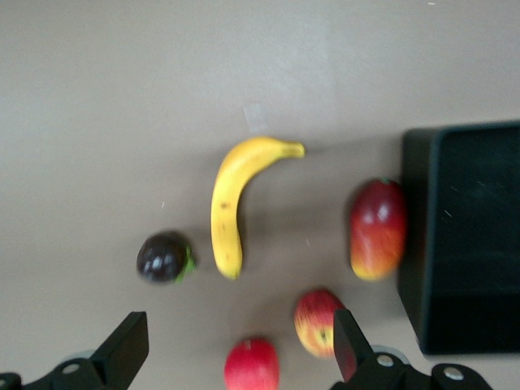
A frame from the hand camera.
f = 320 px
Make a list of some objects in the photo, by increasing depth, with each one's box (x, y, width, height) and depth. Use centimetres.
- red apple: [349, 179, 58, 101], 33.3 cm
- yellow banana: [211, 136, 94, 144], 34.2 cm
- red apple: [294, 288, 50, 70], 37.4 cm
- red apple: [224, 338, 56, 52], 40.2 cm
- black plastic bin: [398, 122, 122, 232], 40.7 cm

